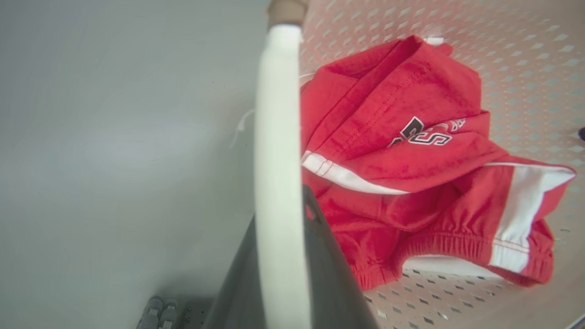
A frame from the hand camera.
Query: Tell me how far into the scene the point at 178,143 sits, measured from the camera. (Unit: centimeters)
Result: about 34.5 centimeters
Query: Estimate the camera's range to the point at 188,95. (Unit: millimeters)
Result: about 333 millimeters
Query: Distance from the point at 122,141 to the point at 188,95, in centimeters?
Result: about 11.9 centimeters
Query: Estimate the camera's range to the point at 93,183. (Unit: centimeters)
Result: about 32.1 centimeters
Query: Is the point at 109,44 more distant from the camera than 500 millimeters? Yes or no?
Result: no
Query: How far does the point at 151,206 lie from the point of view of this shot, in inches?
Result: about 13.7 inches
